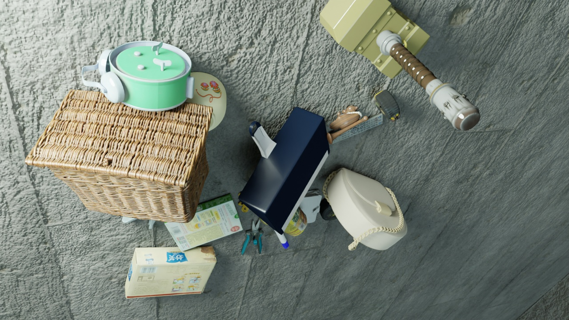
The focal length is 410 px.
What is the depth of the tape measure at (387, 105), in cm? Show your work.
Edge pixels: (378, 92), (397, 119)
True span ≈ 7.3 cm
Apparent span = √((397 − 378)² + (119 − 92)²) = 33 px
Distance from the camera = focal length × true span ÷ apparent span = 410 × 7.3 ÷ 33 = 90.7 cm
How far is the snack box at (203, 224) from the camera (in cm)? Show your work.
Edge pixels: (171, 234), (237, 211)
True span ≈ 17.4 cm
Apparent span = √((237 − 171)² + (234 − 211)²) = 70 px
Distance from the camera = focal length × true span ÷ apparent span = 410 × 17.4 ÷ 70 = 101.9 cm
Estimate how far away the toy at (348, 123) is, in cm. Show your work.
Edge pixels: (328, 143), (367, 116)
True span ≈ 10.5 cm
Apparent span = √((367 − 328)² + (143 − 116)²) = 47 px
Distance from the camera = focal length × true span ÷ apparent span = 410 × 10.5 ÷ 47 = 91.6 cm
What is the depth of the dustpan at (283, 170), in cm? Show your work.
Edge pixels: (319, 115), (258, 217)
True span ≈ 24.9 cm
Apparent span = √((319 − 258)² + (217 − 115)²) = 119 px
Distance from the camera = focal length × true span ÷ apparent span = 410 × 24.9 ÷ 119 = 85.8 cm
